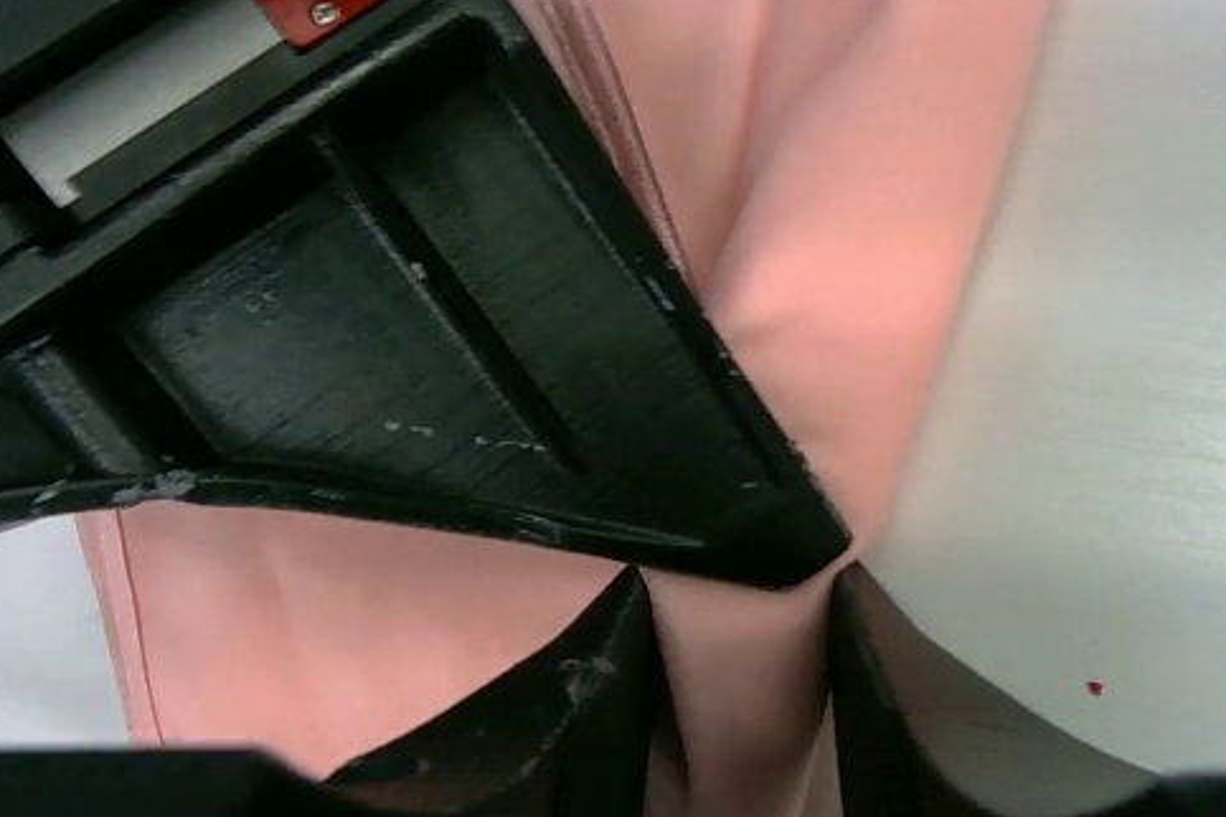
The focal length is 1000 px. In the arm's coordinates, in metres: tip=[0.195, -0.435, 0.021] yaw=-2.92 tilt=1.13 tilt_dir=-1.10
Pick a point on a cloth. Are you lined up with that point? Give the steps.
Cloth: at (793, 39)
Spot straight below the gripper: (770, 584)
Error right in the picture: about 0.010 m
Error up in the picture: about 0.088 m
Picture right, in the arm's axes = (cos(yaw), sin(yaw)) = (cos(-2.92), sin(-2.92)) = (-0.976, -0.220)
Picture up, in the arm's axes = (-sin(yaw), cos(yaw)) = (0.220, -0.976)
Move = error right * picture right + error up * picture up = 0.010 * (-0.976, -0.220) + 0.088 * (0.220, -0.976) = (0.010, -0.088) m
New position = tip + move = (0.195, -0.435) + (0.010, -0.088) = (0.205, -0.523) m
Length of the move = sqrt(0.010^2 + (-0.088)^2) = 0.089 m
Lined up (within 0.02 m)? 0.089 >= 0.02, so no
